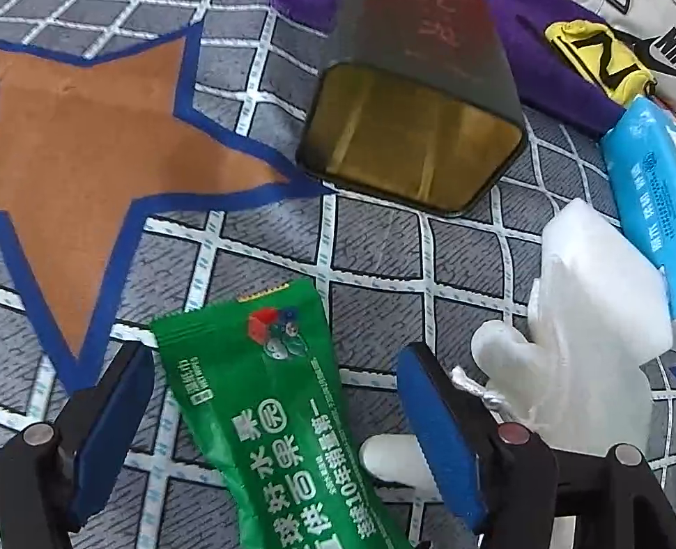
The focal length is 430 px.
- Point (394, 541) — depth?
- Looking through the camera, point (394, 541) is about 12 centimeters away.
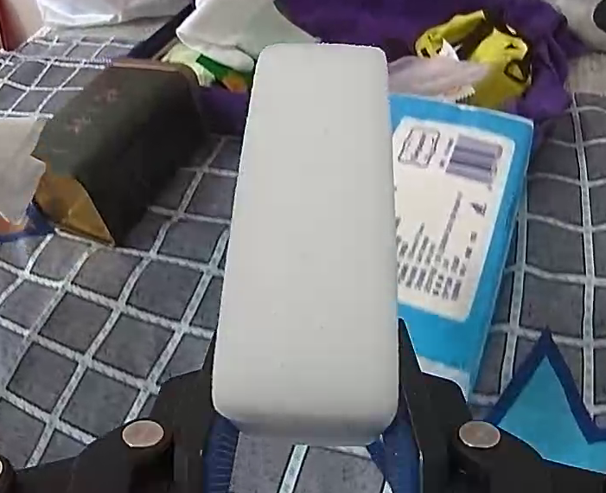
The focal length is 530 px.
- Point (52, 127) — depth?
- Looking through the camera, point (52, 127) is about 32 centimeters away.
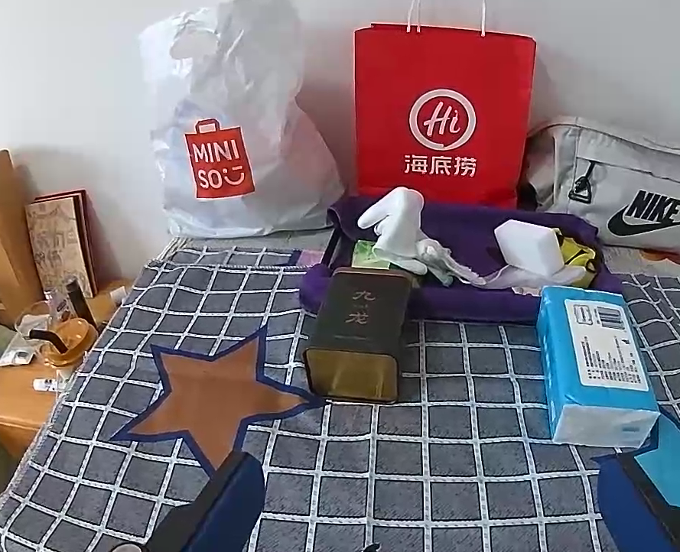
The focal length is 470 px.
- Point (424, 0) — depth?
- Looking through the camera, point (424, 0) is about 60 centimeters away.
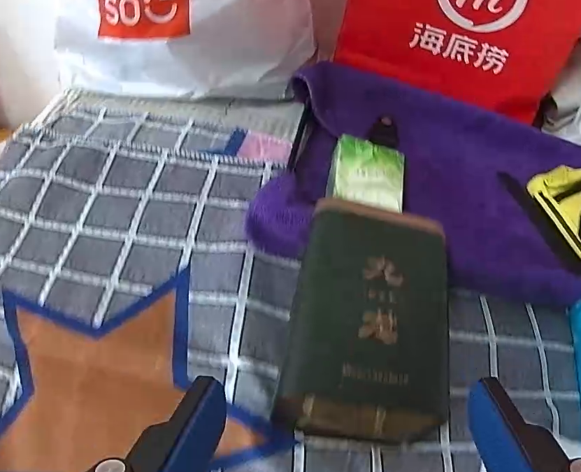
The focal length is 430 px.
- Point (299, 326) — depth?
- Looking through the camera, point (299, 326) is about 19 centimeters away.
